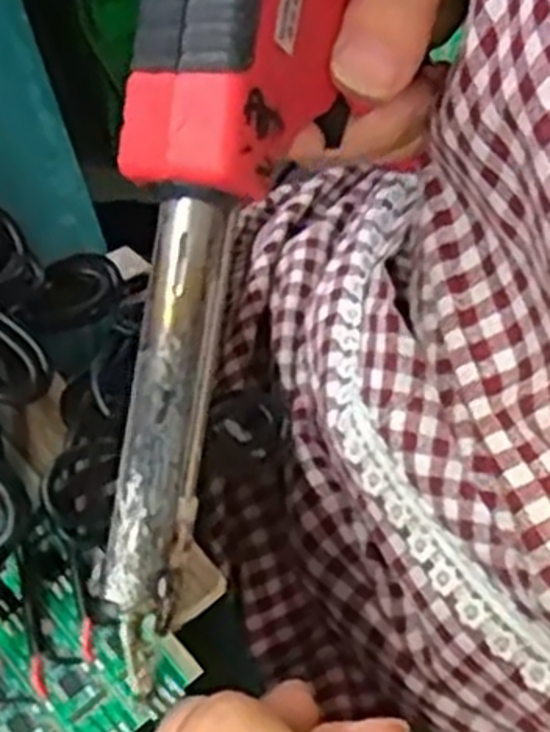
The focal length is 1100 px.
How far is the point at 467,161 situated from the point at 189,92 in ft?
0.270

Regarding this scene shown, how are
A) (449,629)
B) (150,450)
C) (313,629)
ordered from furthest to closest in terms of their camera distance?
(313,629)
(449,629)
(150,450)

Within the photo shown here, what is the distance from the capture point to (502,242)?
0.282 metres

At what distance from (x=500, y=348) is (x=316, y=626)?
0.189 meters

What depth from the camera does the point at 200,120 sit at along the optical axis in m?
0.216

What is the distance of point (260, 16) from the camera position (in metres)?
0.218

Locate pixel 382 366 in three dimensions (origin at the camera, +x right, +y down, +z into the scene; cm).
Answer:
(3.5, 0.0, 36.2)

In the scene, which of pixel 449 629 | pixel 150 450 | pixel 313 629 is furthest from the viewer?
pixel 313 629

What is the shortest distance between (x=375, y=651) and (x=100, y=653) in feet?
0.508

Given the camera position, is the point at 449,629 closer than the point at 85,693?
No

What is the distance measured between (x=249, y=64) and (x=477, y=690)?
223 millimetres

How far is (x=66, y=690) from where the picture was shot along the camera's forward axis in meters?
0.243

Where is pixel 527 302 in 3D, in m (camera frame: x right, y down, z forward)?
(0.064, -0.017, 0.281)

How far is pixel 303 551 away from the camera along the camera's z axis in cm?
39.2

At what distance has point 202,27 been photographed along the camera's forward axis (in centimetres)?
21.7

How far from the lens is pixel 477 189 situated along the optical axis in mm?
273

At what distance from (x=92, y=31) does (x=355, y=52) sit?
0.872 metres

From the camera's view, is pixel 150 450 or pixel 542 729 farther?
pixel 542 729

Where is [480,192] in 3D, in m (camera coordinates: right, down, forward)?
(0.051, -0.043, 0.274)

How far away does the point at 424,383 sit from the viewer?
35.5cm

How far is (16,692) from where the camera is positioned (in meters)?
0.241

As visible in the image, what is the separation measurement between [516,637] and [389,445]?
0.069m

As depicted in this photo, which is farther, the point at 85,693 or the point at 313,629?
the point at 313,629
